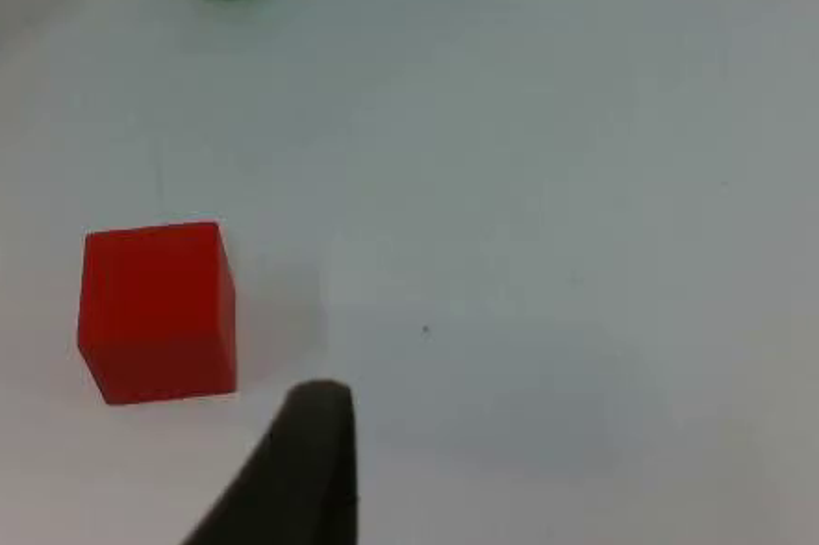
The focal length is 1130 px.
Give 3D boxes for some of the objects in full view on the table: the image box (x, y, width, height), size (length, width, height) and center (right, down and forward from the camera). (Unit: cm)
red cube: [78, 222, 159, 182]; [5.3, 4.7, 5.1]; [-9.1, 1.7, 42.9] cm

